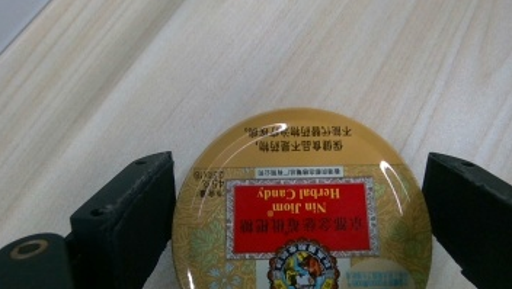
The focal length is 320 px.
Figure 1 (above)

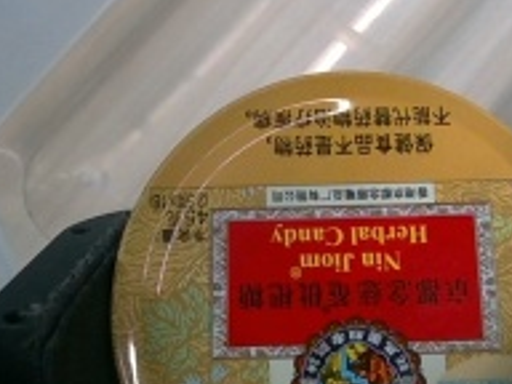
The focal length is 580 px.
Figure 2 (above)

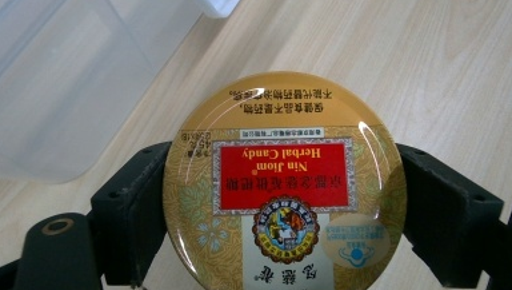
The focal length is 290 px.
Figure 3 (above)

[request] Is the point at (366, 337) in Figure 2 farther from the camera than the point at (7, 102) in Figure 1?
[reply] no
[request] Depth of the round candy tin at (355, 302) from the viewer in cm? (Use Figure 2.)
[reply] about 7.5 cm
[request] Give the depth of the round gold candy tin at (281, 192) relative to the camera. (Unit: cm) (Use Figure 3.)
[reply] about 7.6 cm
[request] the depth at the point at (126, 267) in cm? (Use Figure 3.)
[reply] about 6.7 cm
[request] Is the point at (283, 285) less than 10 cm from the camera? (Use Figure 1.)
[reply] yes
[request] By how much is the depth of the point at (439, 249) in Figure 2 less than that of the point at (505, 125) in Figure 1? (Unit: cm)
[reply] 4.0 cm
